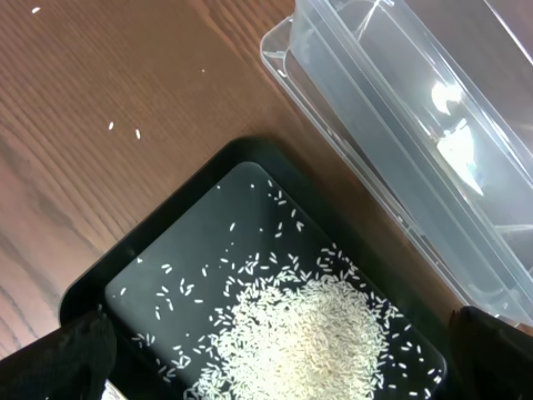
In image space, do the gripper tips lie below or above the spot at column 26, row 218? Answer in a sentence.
The gripper tips appear below the spot at column 26, row 218 in the frame.
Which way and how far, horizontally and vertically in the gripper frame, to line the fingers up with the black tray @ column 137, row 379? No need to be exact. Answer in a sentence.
The sideways and vertical offset from the gripper's axis to the black tray @ column 137, row 379 is 4 in left and 6 in down.
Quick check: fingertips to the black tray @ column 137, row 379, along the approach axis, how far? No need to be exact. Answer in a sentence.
The fingertips would draw even with the black tray @ column 137, row 379 after a forward move of 4 in.
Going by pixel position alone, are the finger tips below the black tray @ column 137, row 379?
No.
